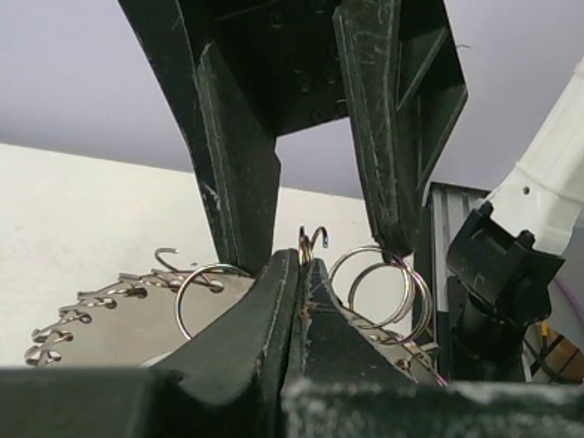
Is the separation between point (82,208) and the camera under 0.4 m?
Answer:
No.
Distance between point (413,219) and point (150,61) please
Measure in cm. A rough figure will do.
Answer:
About 9 cm.
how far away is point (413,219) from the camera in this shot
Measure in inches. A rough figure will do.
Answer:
About 6 in.
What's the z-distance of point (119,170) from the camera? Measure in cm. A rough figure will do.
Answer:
About 81 cm.
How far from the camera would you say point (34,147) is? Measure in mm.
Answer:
About 908 mm.
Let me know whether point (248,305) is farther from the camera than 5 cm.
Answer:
Yes.
